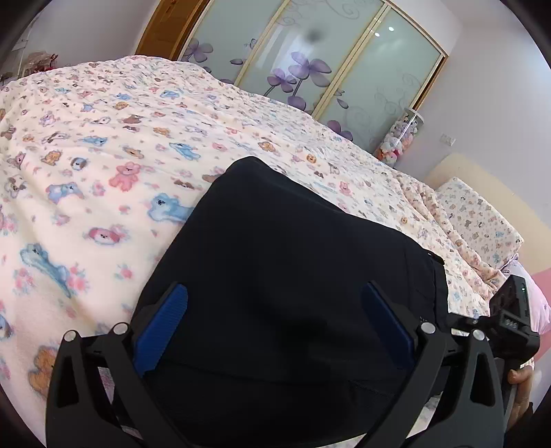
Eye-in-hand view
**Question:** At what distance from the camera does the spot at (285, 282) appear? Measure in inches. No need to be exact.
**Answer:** 6

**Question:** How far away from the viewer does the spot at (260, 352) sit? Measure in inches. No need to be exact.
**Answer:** 5

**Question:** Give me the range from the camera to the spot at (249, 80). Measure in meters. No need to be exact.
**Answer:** 1.71

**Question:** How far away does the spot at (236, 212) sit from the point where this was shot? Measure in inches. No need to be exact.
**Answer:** 7

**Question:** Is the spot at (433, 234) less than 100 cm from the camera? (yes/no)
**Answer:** Yes.

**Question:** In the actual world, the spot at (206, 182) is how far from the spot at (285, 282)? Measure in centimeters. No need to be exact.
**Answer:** 14

